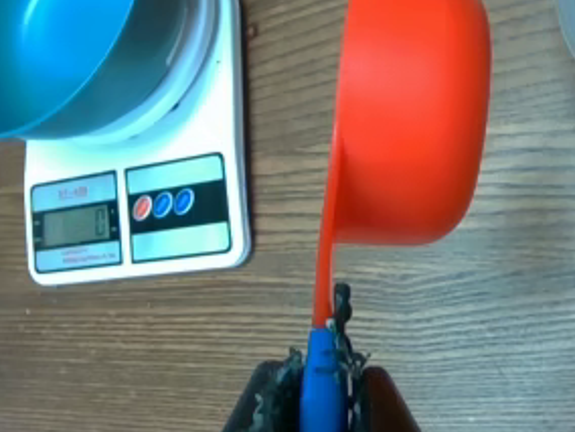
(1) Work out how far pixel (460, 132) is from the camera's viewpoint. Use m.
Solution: 0.114m.
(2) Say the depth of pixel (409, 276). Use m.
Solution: 0.332m.
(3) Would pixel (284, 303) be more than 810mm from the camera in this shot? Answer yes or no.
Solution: No.
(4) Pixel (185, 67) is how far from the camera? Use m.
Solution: 0.364m.
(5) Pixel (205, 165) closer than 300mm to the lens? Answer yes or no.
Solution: No.
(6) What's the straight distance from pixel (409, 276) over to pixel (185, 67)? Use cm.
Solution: 16.6cm.
